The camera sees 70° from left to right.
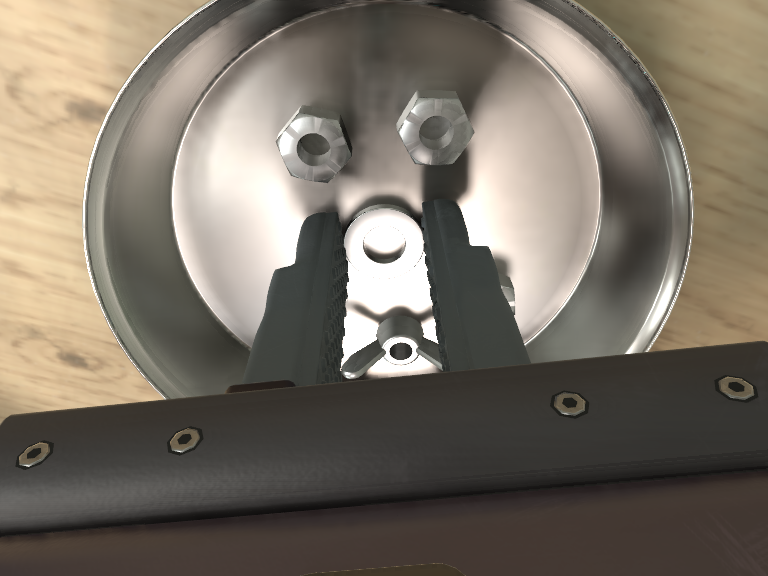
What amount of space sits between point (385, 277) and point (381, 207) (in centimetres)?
2.3

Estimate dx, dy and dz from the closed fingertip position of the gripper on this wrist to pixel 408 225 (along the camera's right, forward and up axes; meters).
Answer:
(0.007, -0.005, 0.003)

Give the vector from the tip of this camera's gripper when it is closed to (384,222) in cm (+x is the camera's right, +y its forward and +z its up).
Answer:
(0.0, -0.5, 0.3)

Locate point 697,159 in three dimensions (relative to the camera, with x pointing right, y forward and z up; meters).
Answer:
(0.095, 0.166, 0.039)

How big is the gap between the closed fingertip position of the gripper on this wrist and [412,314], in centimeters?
3.2

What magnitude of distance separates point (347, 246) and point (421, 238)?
0.072ft

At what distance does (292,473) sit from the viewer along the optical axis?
0.07 metres

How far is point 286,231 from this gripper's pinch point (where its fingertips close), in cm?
2.9

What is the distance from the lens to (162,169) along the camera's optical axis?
148 millimetres

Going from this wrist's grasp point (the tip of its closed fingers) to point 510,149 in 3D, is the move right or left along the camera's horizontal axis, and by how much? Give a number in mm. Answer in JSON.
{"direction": "right", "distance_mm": 35}

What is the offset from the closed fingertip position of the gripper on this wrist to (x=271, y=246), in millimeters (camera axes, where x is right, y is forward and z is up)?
(-34, 4, -3)

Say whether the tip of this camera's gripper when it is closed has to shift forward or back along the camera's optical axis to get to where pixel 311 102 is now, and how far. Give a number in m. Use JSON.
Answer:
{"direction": "back", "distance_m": 0.020}

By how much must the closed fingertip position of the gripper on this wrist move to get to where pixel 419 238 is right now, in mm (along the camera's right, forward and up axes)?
(11, -2, -1)

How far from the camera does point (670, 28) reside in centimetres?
14.6

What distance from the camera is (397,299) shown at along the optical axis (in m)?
0.18

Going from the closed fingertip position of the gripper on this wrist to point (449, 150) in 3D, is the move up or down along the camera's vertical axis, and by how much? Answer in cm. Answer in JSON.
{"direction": "up", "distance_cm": 2.0}

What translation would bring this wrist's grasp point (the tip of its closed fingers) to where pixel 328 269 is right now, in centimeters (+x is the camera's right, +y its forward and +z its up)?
(-1.3, -3.2, -1.1)

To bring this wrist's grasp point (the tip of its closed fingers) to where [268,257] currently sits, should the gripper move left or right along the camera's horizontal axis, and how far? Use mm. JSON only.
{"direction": "left", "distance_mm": 35}

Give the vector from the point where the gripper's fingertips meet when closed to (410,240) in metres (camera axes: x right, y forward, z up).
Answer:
(0.008, -0.002, -0.001)

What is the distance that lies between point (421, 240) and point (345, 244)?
0.073 ft
